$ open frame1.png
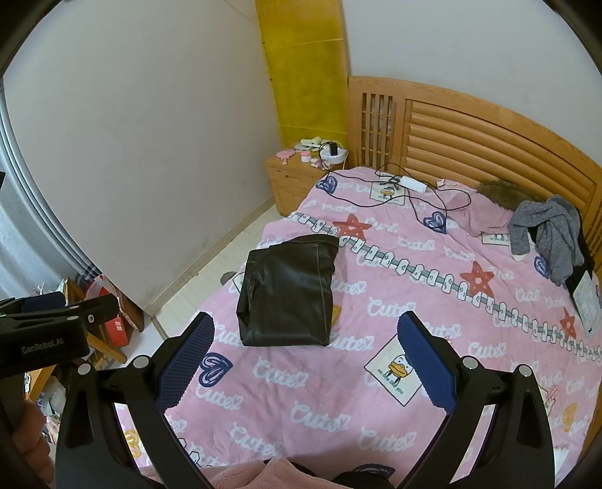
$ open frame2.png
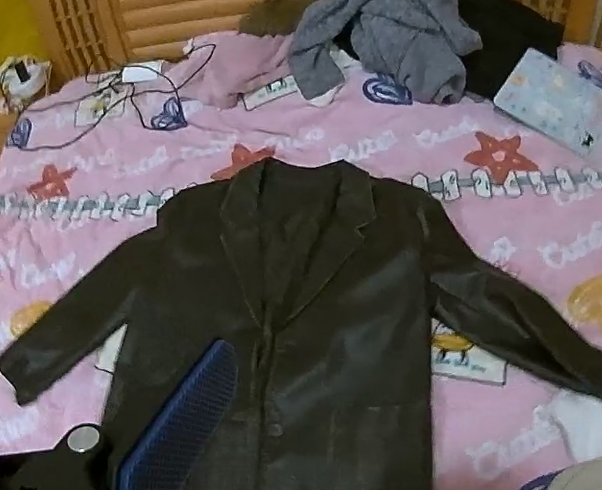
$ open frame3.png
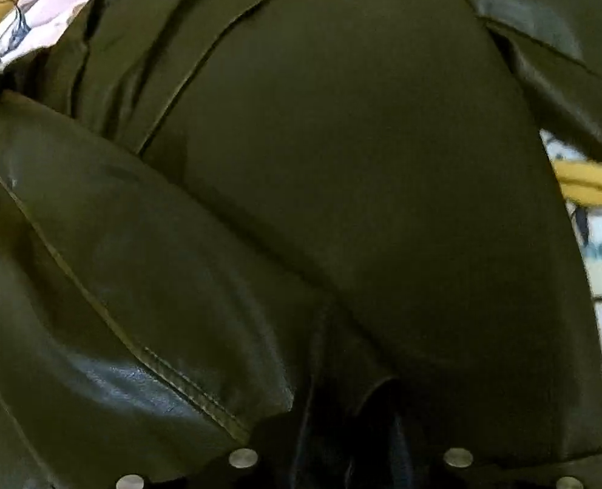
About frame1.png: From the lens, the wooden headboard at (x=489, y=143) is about 74.9 cm away.
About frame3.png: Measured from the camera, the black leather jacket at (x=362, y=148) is 13.2 cm away.
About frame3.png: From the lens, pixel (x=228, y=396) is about 11.2 cm away.
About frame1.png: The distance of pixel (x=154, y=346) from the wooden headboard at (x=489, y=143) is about 219.8 cm.
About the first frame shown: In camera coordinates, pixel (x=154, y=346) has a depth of 120.8 cm.
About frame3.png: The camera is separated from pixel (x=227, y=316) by 12.1 cm.
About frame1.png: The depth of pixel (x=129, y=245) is 103.9 cm.
